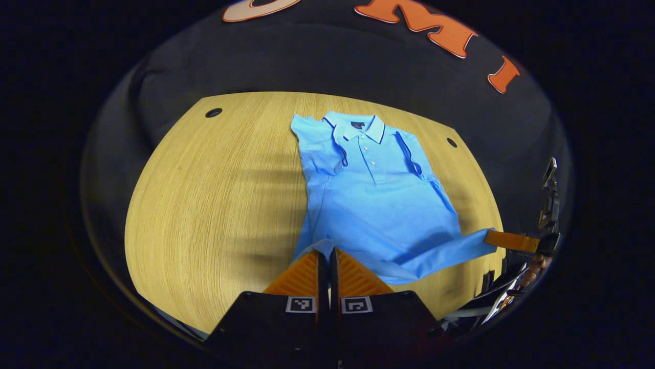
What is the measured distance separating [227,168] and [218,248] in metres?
0.171

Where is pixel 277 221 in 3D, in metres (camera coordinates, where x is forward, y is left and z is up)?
(0.241, 0.077, -0.062)

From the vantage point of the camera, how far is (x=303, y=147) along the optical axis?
1.066 ft

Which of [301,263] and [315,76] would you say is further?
[315,76]

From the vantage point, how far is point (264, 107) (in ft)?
1.339

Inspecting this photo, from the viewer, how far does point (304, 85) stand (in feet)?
1.454

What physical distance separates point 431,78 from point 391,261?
593mm

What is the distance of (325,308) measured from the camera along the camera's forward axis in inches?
2.52

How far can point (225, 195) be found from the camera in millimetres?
247

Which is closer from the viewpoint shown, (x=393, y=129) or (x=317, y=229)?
(x=317, y=229)

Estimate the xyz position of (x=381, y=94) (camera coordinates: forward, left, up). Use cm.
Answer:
(47.2, -19.4, 36.6)

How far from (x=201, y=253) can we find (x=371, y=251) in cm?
27.2

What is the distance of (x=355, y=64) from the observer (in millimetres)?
357

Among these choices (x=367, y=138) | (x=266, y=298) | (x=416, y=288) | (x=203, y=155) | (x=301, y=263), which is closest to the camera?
(x=266, y=298)

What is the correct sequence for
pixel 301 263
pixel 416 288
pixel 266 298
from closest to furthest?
1. pixel 266 298
2. pixel 301 263
3. pixel 416 288

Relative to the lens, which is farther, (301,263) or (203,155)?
(203,155)

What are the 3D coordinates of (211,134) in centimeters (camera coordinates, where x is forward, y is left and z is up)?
(31.9, 29.1, 14.7)

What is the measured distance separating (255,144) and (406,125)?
0.471m

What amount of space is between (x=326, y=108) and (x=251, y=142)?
265 millimetres

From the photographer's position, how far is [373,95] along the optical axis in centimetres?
47.8

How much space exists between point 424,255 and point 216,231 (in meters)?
0.340

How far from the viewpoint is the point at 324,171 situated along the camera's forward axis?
29.4 centimetres

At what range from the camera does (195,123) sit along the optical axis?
33.2cm
